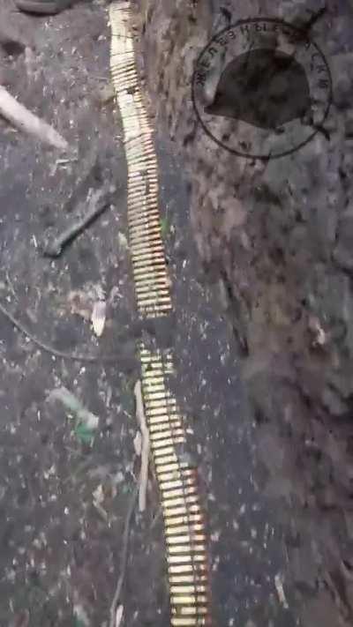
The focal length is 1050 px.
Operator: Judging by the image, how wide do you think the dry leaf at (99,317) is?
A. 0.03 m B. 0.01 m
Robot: A.
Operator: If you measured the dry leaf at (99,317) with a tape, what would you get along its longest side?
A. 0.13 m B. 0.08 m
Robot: B.
